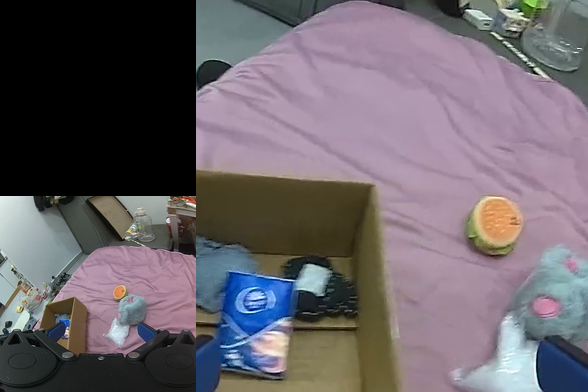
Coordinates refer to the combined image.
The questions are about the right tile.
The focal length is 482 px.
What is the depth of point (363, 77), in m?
0.567
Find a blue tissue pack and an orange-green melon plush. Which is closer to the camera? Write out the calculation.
Blue tissue pack: pixel (257, 324), depth ≈ 32.8 cm
Orange-green melon plush: pixel (494, 225), depth ≈ 44.9 cm
Comparison: 32.8 < 44.9
Closer to the camera: blue tissue pack
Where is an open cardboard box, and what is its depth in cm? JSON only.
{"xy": [383, 285], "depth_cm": 30.4}
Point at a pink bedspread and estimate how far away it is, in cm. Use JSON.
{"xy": [419, 105], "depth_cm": 55.7}
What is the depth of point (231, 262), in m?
0.361
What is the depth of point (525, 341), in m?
0.363
